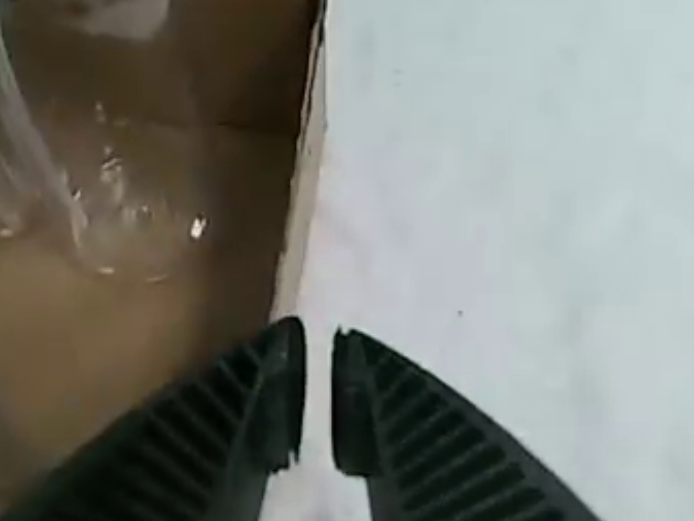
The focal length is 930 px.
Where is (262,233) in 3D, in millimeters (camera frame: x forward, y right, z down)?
(231, -21, -7)

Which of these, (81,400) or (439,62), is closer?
(81,400)

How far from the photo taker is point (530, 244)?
0.228 meters

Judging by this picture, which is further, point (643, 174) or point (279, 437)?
point (643, 174)

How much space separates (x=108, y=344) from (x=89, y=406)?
16 millimetres

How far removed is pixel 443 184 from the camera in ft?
0.787

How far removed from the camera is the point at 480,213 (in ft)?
0.767

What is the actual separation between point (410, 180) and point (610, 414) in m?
0.079

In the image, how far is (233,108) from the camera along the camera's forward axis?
0.240 m

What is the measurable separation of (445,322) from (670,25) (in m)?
0.125

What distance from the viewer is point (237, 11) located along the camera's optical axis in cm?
21.4

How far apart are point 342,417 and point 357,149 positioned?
0.427 ft

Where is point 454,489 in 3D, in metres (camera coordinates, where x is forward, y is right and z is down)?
(0.104, 0.012, 0.025)

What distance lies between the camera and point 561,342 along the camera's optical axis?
21.1 centimetres

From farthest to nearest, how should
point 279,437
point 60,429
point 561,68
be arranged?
point 561,68, point 60,429, point 279,437

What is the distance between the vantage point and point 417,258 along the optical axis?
0.226 meters

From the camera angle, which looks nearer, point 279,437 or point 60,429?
point 279,437

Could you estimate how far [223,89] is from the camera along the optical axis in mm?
235

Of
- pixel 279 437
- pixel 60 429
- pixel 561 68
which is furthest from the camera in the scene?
pixel 561 68

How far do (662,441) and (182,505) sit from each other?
0.130 m

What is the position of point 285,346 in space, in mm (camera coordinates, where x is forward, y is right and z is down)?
(131, -9, 12)

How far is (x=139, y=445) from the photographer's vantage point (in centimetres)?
10.9

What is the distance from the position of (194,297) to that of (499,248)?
0.246ft
